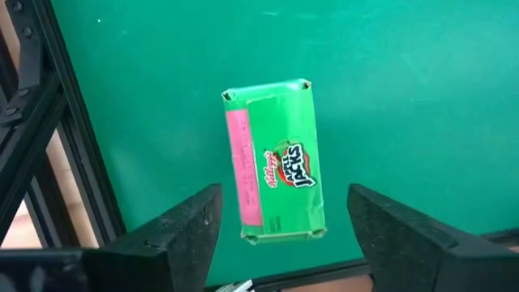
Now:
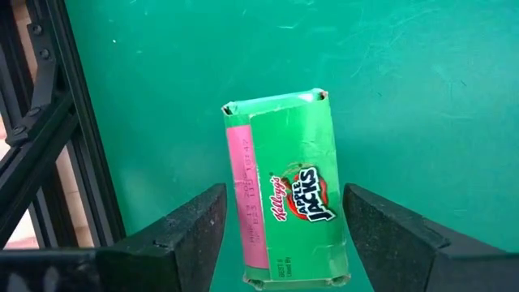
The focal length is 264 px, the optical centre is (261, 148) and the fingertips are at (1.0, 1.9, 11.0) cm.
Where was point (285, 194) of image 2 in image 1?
[276, 166]
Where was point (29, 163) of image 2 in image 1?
[26, 142]
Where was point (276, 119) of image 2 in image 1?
[269, 105]
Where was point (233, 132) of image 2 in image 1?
[232, 115]
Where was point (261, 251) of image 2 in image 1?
[256, 211]
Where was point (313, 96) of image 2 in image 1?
[299, 85]
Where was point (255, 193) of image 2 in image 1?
[251, 165]
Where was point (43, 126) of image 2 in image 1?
[35, 107]
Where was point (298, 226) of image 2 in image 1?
[286, 191]
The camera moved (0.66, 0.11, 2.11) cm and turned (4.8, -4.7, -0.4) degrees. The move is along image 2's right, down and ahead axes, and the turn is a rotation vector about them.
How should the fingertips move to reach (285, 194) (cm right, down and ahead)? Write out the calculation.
Same point in image 1: (276, 166)
Lens distortion: small, but the parallax is too slight for a reliable depth
Depth by eye ≈ 10.3 cm
Right of the camera = (x - centre x) * depth / focal length = (285 - 261) * 10.3 / 264 = 0.9 cm
Down from the camera = (y - centre y) * depth / focal length = (194 - 148) * 10.3 / 264 = 1.8 cm
Offset = (right, down, depth) - fingertips = (0.9, 1.8, 10.3) - (1.0, 1.9, 11.0) = (-0.1, -0.1, -0.7) cm
Between the fingers? yes
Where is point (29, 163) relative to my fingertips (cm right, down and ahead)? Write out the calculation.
Same point in image 1: (26, 142)
Lens distortion: small
Corrected for the turn = (26, 142) rotated by (-4.8, 4.7, 0.4) degrees = (62, 162)
Disparity in x = 62 - 29 = 33 px
Pixels from centre = 62 - 261 = -199 px
Depth = (focal length * move right - pixels from centre * move ahead) / disparity = (264 * 0.66 - (-199) * 2.11) / 33 = (174.24 - (-419.89)) / 33 = 594.13 / 33 = 18.0 cm
Right of the camera ≈ -16.1 cm
Down from the camera ≈ 1.0 cm
Offset = (right, down, depth) - fingertips = (-16.1, 1.0, 18.0) - (1.0, 1.9, 11.0) = (-17.1, -0.9, 7.0) cm
Between the fingers? no
